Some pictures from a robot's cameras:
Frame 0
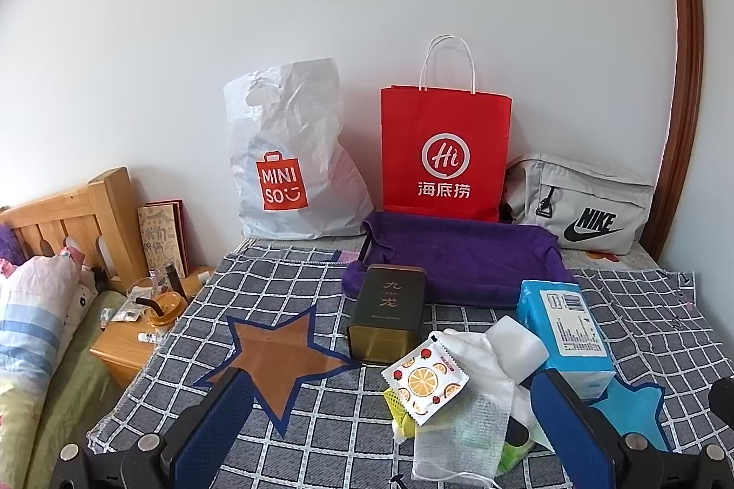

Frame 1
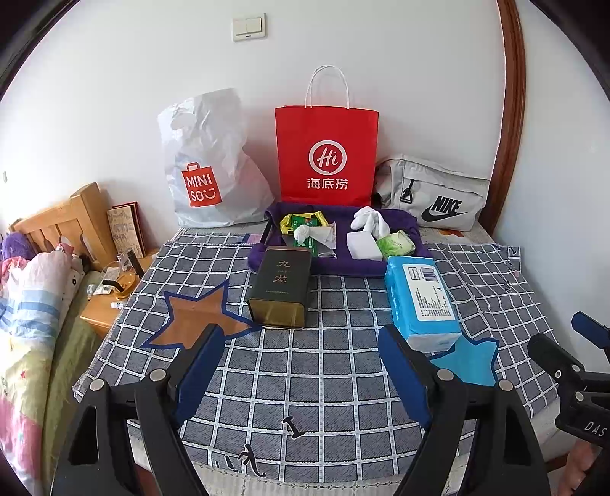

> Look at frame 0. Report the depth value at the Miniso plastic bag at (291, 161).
Close to 48.5cm.
